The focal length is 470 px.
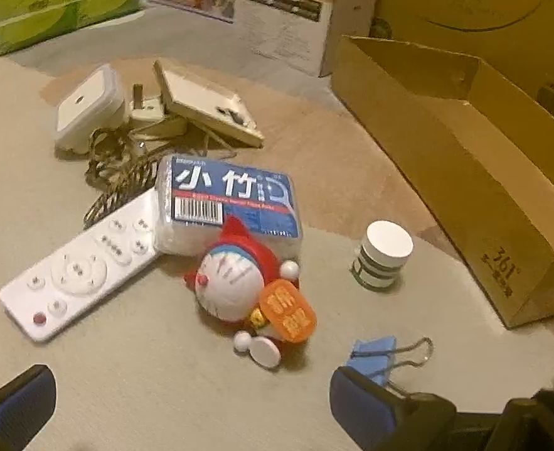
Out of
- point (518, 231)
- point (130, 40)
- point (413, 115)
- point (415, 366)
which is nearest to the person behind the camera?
point (415, 366)

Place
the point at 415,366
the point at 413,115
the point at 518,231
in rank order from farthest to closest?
the point at 413,115 > the point at 518,231 > the point at 415,366

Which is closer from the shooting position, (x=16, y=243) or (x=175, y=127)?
(x=16, y=243)

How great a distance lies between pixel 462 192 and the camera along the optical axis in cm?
32.2

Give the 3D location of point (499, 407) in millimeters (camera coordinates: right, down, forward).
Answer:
(135, 101, 238)

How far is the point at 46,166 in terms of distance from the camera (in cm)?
31.9

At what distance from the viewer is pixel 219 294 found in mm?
223

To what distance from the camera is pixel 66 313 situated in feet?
0.718

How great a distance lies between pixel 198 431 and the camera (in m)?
0.197

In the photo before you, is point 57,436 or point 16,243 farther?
point 16,243

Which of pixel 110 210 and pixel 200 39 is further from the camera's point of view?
pixel 200 39

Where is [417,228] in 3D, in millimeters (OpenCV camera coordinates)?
(107, 1, 344)

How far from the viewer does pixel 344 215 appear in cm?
33.9

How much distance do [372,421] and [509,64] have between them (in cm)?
56.0

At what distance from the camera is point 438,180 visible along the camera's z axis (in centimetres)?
34.9

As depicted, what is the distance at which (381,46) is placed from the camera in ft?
1.608

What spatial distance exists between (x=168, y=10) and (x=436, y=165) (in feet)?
1.634

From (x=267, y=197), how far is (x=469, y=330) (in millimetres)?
154

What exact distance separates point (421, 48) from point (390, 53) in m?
0.045

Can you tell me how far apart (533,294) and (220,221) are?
20.2 centimetres

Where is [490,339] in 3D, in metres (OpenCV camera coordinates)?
(0.141, 0.070, 0.276)

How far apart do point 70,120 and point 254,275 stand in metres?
0.198

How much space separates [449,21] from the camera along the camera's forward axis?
534 mm
